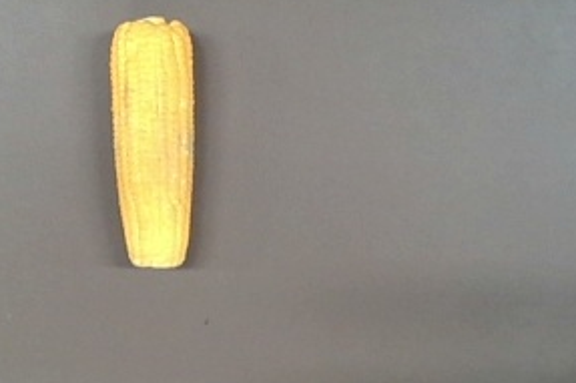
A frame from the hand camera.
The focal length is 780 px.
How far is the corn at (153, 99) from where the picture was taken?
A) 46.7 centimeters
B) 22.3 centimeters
A)
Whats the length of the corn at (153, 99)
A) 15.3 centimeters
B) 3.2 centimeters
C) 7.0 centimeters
A)
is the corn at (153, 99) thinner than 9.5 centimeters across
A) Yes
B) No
A)
